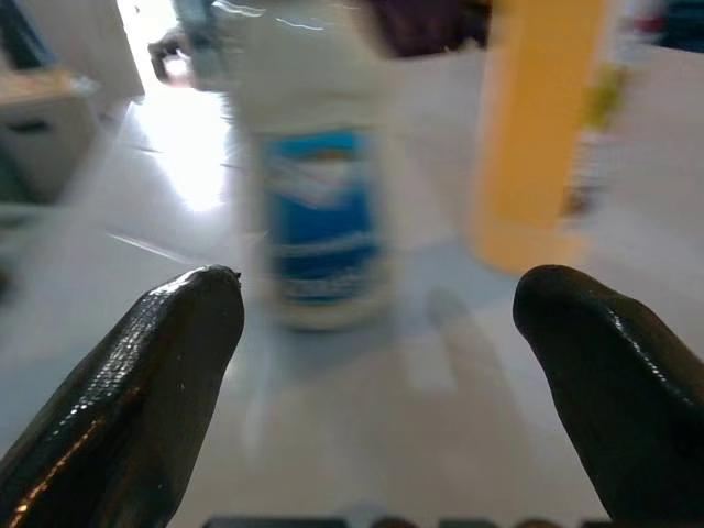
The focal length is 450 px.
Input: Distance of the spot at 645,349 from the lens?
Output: 67 mm
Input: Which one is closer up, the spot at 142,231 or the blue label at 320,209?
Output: the blue label at 320,209
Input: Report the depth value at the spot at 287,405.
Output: 160 mm
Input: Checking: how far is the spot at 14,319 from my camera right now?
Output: 216 mm
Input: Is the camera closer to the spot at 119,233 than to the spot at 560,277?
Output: no
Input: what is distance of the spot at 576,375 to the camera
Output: 81 mm
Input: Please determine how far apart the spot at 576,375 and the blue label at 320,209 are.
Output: 109 mm
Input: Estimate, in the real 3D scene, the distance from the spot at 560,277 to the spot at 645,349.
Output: 23 mm
